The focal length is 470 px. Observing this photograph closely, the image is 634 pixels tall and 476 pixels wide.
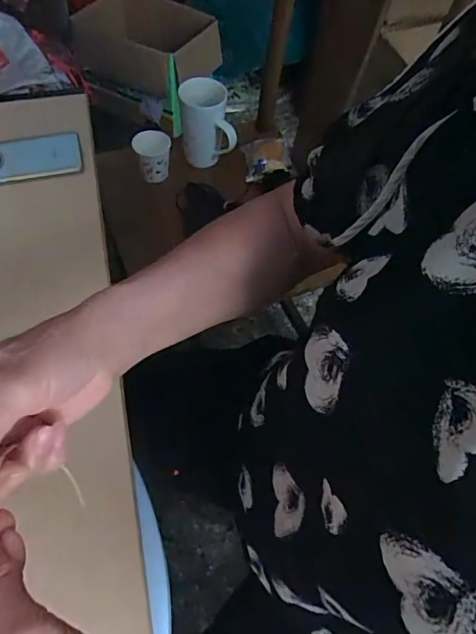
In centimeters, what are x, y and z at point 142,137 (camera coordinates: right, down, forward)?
(-17.7, -33.4, 86.3)

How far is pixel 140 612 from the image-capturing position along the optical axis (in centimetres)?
39.1

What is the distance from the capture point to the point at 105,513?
40.4cm

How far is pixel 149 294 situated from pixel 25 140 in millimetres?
453

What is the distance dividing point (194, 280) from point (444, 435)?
0.207 meters

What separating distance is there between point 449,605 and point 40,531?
0.311m

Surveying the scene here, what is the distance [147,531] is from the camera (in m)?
0.420

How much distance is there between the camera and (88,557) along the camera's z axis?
39.2 cm

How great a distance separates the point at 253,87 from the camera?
6.380 feet

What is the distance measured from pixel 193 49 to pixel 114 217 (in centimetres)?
88.7

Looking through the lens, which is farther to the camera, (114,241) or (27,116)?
(114,241)

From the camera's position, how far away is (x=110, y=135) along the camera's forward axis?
1.483 metres

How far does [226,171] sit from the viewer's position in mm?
943

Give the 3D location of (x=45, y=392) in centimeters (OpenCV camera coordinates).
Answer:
(-10.9, 4.2, 26.5)

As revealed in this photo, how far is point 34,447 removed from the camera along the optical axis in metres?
0.268

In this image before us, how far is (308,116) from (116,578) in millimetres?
815

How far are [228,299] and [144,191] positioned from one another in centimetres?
59.5

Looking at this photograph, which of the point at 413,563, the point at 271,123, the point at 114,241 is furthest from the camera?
the point at 271,123

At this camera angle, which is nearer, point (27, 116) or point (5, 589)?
point (5, 589)

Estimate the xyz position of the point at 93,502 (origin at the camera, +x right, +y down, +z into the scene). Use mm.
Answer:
(-123, 156, 401)

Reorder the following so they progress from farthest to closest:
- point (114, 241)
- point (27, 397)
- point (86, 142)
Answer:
point (114, 241), point (86, 142), point (27, 397)

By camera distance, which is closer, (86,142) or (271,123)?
(86,142)

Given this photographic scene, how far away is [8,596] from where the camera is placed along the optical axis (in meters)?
0.212
